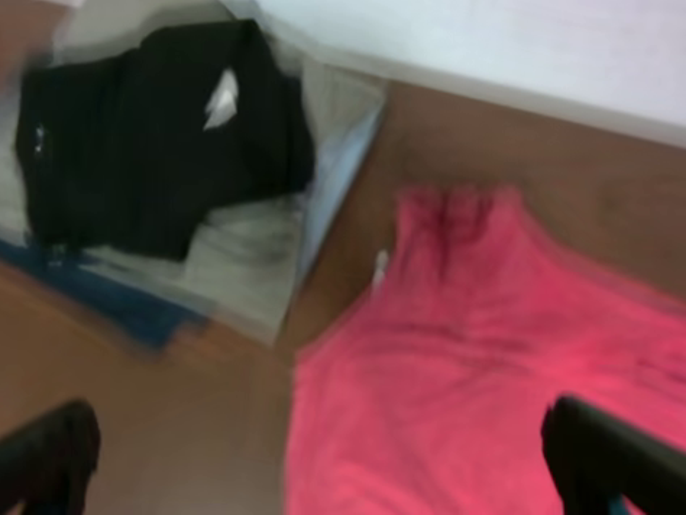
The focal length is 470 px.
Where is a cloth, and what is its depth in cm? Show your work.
Pixel: (133, 165)
Edges: (23, 177), (303, 115)
Span in the image = √((303 - 23)² + (177 - 115)²) = 287 px
Real span ≈ 21.0 cm
Distance = focal length · real span / span in the image = 470 · 21.0 / 287 = 34.4 cm
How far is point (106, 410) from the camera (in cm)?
36.3
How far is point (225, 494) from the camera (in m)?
0.343
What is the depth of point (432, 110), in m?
0.480
